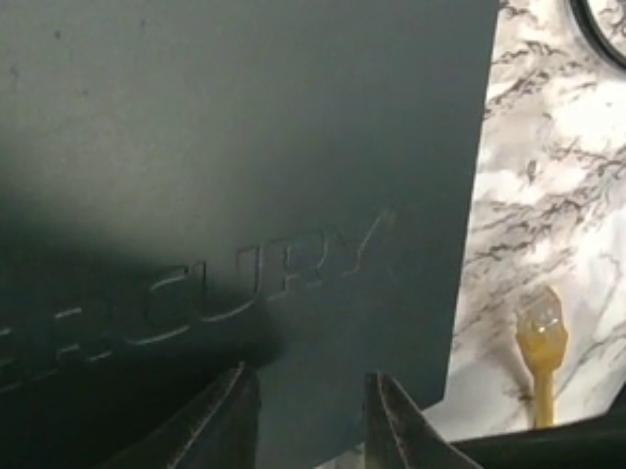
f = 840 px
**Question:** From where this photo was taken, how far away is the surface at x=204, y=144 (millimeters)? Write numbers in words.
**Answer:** one hundred twenty-nine millimetres

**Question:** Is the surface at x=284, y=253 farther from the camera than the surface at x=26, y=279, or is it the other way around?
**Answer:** the surface at x=284, y=253

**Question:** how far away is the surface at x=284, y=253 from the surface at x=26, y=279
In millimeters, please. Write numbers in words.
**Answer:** forty-seven millimetres

